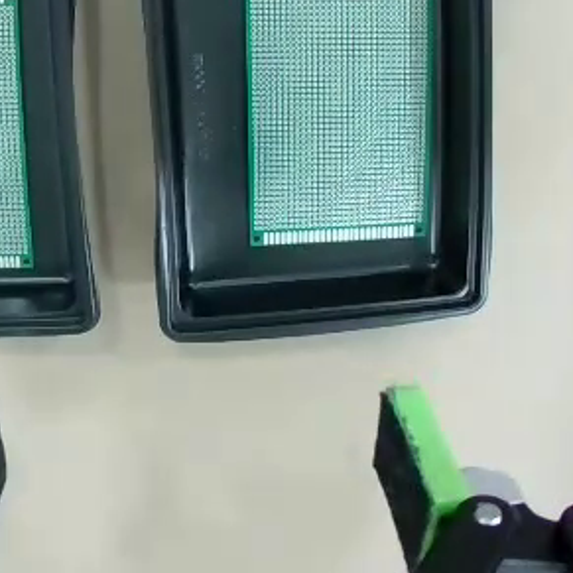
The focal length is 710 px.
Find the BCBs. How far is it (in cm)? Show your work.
Position in the image: (335, 103)
Edges: (248, 103), (432, 100)
Size in the image = √((432 - 248)² + (103 - 100)²) = 184 px
Physical size ≈ 8.0 cm
Depth = focal length × physical size / size in the image = 710 × 8.0 / 184 = 30.9 cm
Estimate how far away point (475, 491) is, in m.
0.099
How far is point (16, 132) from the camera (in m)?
0.291
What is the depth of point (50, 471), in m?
0.336
